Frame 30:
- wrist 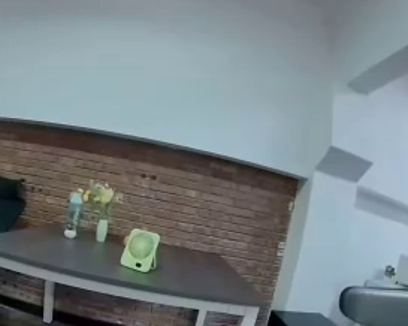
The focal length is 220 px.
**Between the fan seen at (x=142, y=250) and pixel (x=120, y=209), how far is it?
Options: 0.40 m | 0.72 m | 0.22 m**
0.72 m

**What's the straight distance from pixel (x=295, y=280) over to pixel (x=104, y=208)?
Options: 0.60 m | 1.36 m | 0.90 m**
1.36 m

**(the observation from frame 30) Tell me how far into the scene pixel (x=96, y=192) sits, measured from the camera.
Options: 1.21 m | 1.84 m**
1.21 m

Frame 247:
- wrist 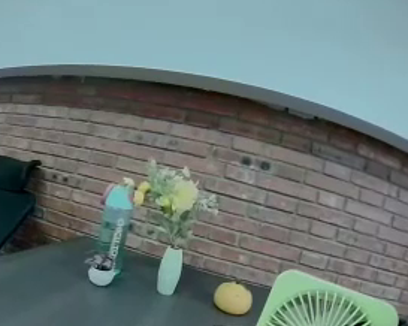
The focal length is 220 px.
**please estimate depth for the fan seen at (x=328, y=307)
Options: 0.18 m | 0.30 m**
0.18 m

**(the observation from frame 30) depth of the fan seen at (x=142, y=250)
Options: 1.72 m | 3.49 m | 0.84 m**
0.84 m

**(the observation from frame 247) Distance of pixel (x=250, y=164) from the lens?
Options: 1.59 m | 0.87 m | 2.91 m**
0.87 m

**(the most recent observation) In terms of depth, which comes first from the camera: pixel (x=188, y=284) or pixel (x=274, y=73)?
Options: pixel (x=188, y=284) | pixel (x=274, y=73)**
pixel (x=188, y=284)

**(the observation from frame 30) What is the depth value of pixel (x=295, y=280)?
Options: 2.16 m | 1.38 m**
1.38 m

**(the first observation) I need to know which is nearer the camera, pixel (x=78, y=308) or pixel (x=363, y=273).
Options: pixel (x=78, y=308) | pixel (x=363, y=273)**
pixel (x=78, y=308)

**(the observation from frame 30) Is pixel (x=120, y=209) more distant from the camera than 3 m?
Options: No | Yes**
No

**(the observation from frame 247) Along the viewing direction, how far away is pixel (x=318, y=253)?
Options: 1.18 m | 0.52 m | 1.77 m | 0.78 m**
0.78 m

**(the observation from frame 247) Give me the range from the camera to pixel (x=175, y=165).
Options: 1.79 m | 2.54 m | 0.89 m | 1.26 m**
0.89 m

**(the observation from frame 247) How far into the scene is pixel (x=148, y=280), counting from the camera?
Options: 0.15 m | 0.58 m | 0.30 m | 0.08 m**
0.58 m

